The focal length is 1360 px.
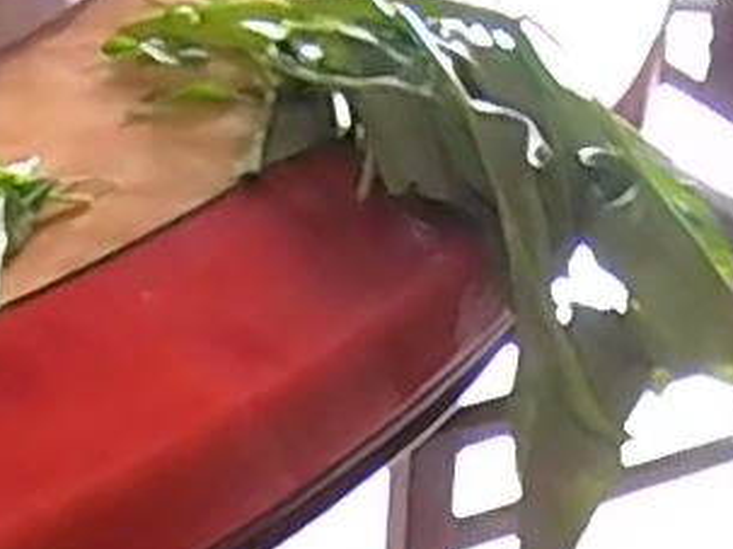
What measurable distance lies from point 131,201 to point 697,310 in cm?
18.7

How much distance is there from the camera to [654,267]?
1.398 feet

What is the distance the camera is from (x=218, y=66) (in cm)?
54.2

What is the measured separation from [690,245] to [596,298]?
0.033 metres

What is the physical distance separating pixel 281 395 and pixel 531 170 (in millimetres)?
100

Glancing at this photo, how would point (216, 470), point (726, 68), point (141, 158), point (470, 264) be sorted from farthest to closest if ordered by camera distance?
point (726, 68) > point (141, 158) > point (470, 264) > point (216, 470)

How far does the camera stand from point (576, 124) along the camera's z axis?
0.443 metres

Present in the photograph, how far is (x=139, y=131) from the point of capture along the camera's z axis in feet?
1.645

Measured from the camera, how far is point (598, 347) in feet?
1.402

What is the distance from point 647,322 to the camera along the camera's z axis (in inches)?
16.78

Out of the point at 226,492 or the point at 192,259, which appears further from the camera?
the point at 192,259

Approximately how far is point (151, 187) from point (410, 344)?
0.112 meters

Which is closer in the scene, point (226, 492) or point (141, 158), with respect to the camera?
point (226, 492)

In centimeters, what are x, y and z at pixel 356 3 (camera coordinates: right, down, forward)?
(-0.4, -10.1, 50.9)

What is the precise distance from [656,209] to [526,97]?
0.057m

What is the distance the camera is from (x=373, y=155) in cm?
44.1

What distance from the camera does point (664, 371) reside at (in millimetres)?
428

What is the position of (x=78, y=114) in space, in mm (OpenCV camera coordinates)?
(-110, -61, 518)

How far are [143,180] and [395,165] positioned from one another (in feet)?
0.305

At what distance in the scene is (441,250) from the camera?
16.57 inches

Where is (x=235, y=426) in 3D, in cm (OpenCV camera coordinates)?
(-3.6, 4.1, 36.8)

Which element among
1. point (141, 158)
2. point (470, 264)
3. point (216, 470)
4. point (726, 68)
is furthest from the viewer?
point (726, 68)

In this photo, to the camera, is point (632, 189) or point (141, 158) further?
point (141, 158)
